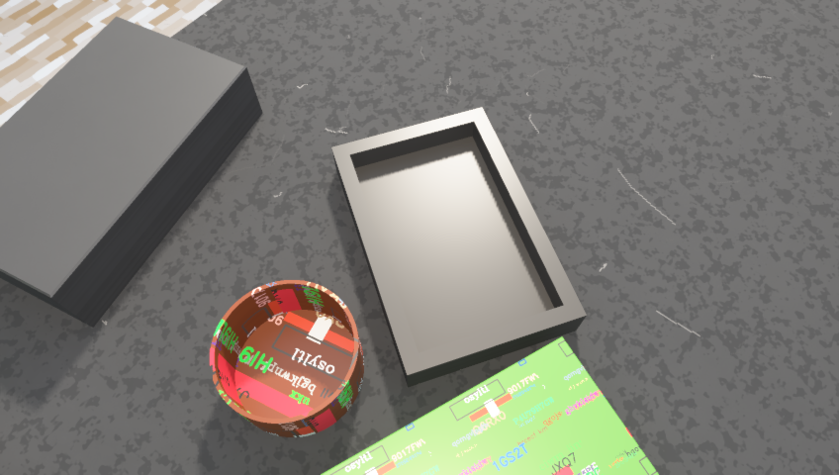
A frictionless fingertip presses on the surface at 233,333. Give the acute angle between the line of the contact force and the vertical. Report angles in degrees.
90 degrees
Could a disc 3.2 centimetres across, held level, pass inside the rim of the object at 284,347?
Yep
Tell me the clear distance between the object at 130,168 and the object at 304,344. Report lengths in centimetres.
6.5 centimetres
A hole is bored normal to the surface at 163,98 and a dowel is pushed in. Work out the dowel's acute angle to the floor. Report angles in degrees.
90 degrees
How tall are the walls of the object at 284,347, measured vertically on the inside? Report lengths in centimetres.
2.9 centimetres
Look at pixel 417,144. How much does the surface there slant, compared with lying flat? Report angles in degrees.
90 degrees
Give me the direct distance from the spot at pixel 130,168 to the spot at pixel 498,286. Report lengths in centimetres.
17.6 centimetres
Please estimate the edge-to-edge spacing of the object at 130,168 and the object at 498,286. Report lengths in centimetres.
5.6 centimetres
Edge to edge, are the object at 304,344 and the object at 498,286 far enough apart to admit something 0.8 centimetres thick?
Yep
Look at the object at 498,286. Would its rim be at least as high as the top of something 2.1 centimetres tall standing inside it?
Nope
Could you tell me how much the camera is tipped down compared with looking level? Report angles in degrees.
62 degrees
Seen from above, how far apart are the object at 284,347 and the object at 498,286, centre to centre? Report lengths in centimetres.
9.2 centimetres
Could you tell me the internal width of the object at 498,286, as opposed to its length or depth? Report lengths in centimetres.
6.6 centimetres
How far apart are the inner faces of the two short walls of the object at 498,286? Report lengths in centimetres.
10.7 centimetres
